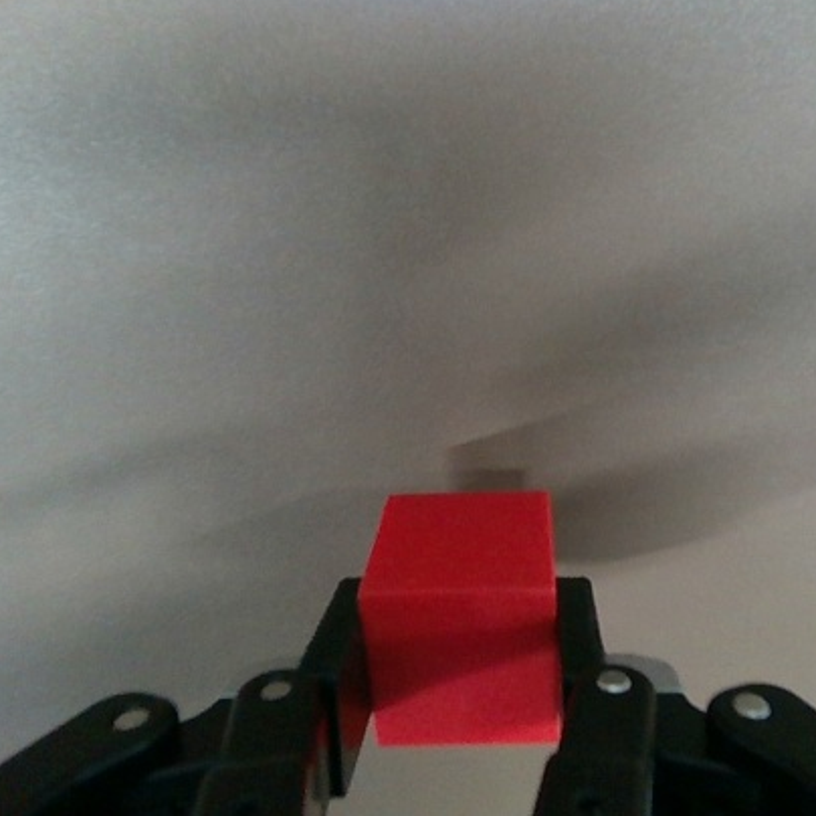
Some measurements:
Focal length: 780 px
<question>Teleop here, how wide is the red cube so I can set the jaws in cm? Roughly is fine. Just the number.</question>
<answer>3</answer>
